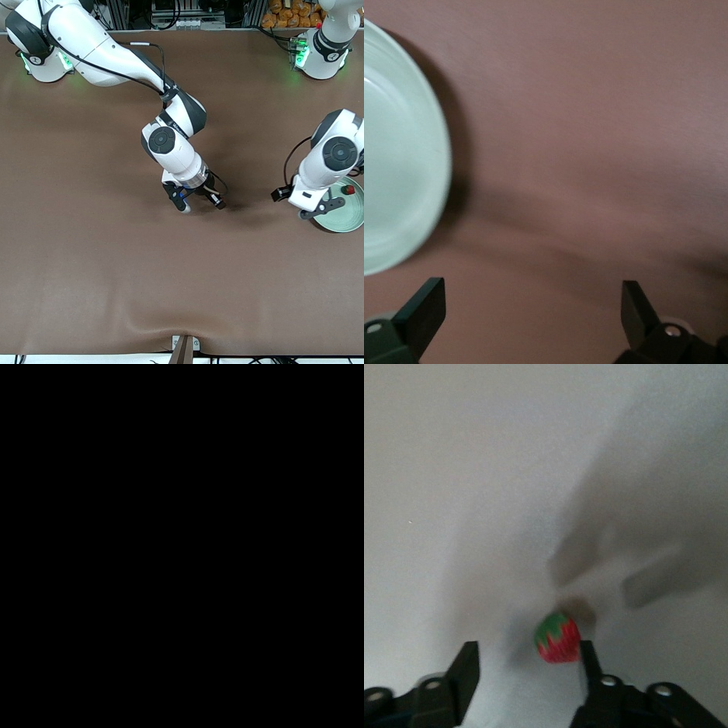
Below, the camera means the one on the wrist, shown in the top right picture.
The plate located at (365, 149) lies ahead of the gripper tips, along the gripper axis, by 0.077 metres.
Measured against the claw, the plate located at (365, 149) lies left.
